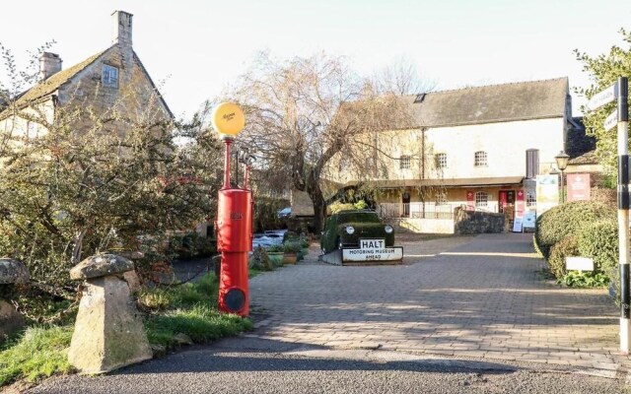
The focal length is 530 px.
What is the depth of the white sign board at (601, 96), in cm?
550.0
